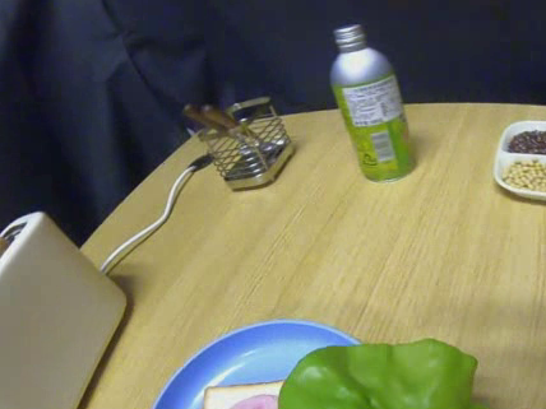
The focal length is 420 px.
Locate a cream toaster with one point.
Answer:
[27,334]

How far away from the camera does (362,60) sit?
38.1 cm

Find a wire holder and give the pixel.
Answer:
(245, 143)

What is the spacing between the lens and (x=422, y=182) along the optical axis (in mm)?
428

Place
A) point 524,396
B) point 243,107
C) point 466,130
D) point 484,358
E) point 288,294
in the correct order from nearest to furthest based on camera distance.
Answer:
point 524,396, point 484,358, point 288,294, point 466,130, point 243,107

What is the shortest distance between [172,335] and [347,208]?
0.233 metres

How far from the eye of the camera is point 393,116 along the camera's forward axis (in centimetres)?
40.7

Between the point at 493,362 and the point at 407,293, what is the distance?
0.098m

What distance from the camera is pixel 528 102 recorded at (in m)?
0.565

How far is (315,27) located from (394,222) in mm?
541

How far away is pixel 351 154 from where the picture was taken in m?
0.543

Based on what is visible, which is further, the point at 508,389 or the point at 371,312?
the point at 371,312

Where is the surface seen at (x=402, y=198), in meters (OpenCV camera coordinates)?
(0.131, -0.010, 0.419)

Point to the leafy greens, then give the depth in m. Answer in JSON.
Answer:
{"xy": [391, 404], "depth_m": 0.135}

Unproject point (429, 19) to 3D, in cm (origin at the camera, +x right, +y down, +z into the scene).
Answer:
(20.6, -35.4, 58.3)

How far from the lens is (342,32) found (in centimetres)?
37.5

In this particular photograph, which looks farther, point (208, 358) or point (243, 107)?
point (243, 107)

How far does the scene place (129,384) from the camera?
366 millimetres

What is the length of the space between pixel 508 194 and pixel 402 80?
0.424 m

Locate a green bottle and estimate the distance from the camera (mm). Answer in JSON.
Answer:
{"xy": [370, 107], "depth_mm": 398}

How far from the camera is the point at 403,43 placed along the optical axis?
647 mm
